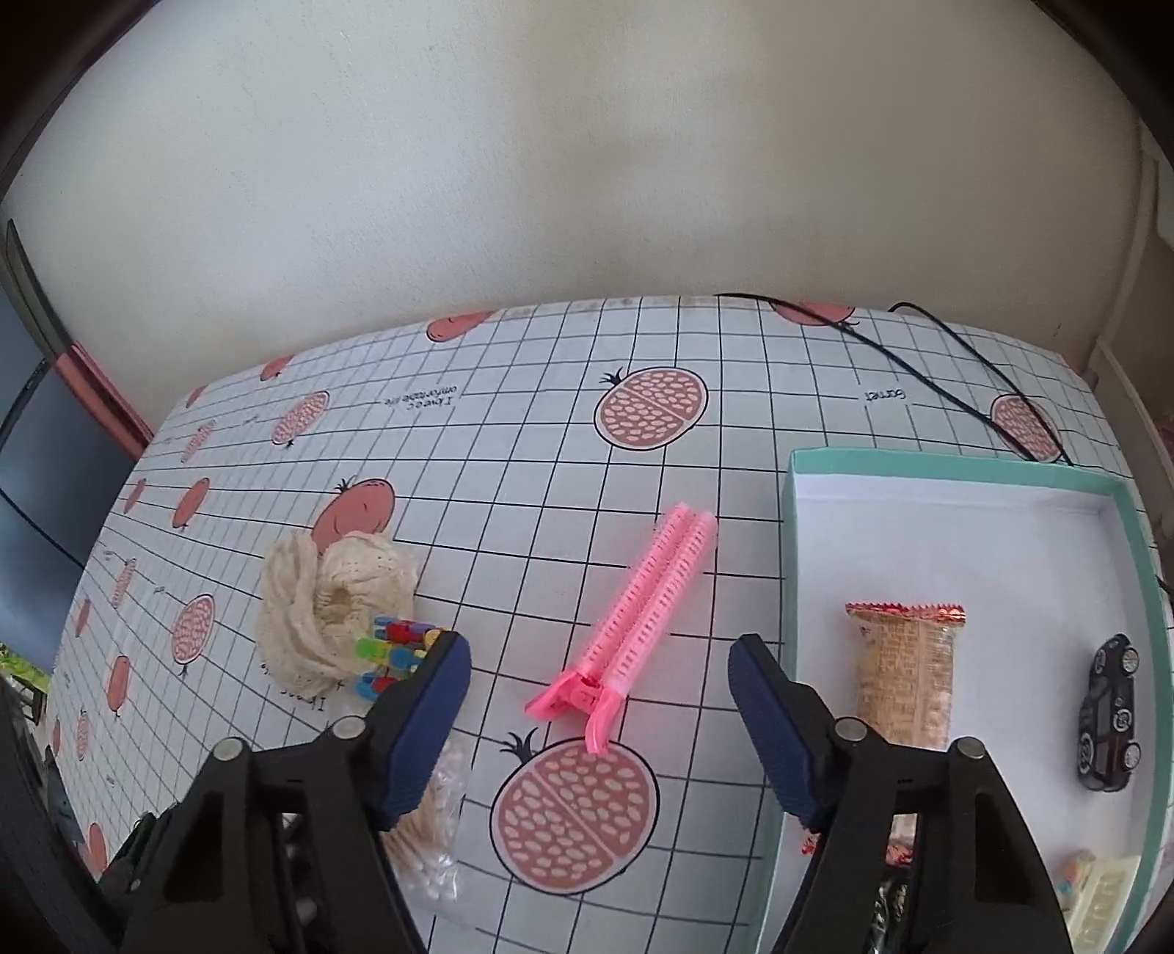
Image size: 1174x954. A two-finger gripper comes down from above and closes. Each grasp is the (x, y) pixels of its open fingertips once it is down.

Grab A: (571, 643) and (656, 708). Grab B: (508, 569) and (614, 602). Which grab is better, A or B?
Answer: A

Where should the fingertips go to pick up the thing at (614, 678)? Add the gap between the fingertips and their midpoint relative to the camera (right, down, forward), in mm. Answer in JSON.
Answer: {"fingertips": [[593, 607], [690, 649]], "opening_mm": 45, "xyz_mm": [18, 45, 180]}

